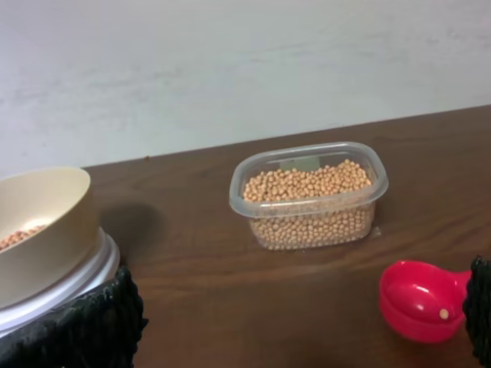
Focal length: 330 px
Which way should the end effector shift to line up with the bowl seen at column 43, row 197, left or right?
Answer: Left.
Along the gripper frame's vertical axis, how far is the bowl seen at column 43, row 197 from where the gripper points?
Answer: 9.9cm down.
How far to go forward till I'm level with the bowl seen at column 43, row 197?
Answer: Around 25.6cm.
